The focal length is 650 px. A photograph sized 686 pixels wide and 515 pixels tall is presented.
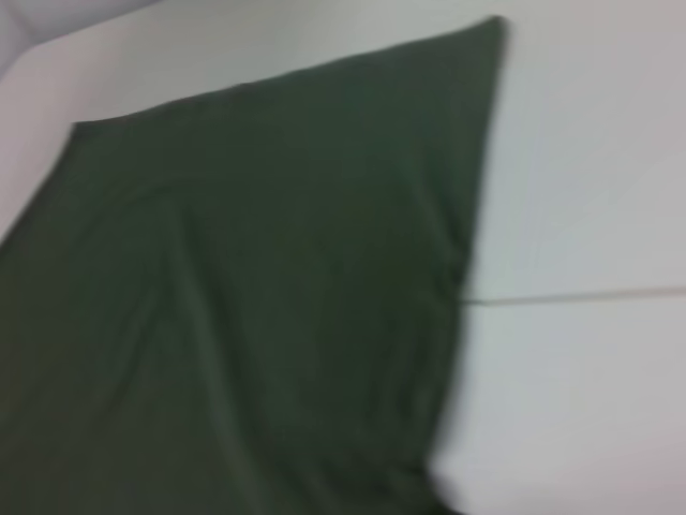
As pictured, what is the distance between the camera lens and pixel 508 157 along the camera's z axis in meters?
0.470

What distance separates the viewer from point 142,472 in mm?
418

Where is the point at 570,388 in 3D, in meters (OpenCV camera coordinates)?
(0.115, 0.067, 0.339)

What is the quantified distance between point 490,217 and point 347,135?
179 millimetres

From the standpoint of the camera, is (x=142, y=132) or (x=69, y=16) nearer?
(x=142, y=132)

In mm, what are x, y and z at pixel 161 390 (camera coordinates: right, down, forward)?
(-132, 92, 458)

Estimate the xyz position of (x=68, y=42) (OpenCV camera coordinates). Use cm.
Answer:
(-45.1, -34.8, 105.3)

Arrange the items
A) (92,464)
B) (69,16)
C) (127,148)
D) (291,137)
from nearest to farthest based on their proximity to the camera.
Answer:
(92,464)
(291,137)
(127,148)
(69,16)

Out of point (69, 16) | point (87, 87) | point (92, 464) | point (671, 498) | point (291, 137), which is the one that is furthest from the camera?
point (69, 16)

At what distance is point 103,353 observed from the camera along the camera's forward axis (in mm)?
511

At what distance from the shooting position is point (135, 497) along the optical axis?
0.408m

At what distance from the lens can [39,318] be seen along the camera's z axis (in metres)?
0.580

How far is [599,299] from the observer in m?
0.365

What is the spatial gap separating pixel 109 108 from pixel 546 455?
2.267 feet

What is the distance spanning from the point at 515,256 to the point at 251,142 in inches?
12.41

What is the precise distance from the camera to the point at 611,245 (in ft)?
1.264

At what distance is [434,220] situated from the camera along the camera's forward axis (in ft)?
1.497

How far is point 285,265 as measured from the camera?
1.611ft

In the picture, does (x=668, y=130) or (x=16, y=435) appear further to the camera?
(x=16, y=435)

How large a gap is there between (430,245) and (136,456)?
0.239 metres

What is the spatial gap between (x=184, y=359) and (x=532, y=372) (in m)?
0.246

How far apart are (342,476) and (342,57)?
444 millimetres
